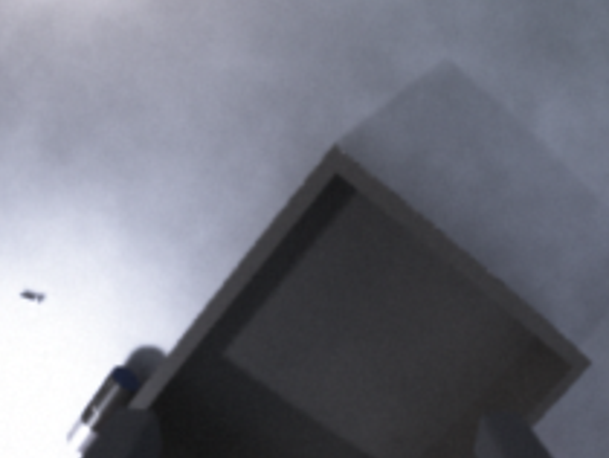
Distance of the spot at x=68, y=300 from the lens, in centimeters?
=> approximately 28.2 centimeters
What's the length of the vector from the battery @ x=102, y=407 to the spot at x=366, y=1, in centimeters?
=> approximately 27.3 centimeters
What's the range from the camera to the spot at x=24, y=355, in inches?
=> approximately 11.5 inches
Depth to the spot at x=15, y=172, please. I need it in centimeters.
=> approximately 26.9 centimeters
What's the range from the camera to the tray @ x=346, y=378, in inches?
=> approximately 10.8 inches
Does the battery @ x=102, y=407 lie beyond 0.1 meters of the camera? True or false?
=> true
